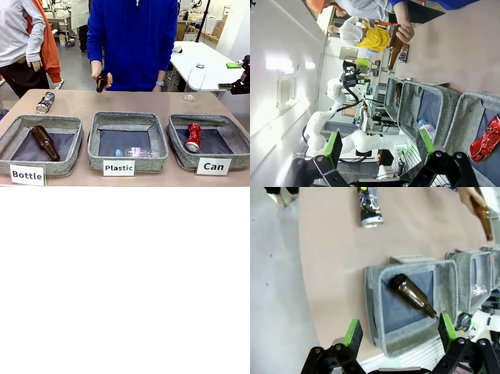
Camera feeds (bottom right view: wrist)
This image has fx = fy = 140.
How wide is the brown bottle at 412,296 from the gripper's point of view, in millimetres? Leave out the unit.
49
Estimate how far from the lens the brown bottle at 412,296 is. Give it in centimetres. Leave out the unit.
36.7
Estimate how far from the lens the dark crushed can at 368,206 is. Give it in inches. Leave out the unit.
12.0
